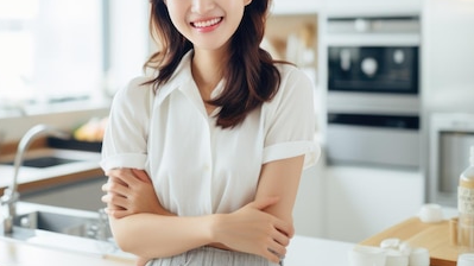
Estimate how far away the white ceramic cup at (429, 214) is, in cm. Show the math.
Endpoints: (417, 214), (443, 214)
True size ≈ 7.1 cm
Size in pixels = 443 - 417 = 26 px
Focal length ≈ 810 px
Distance = focal length · true size / size in pixels = 810 · 7.1 / 26 = 221.2 cm
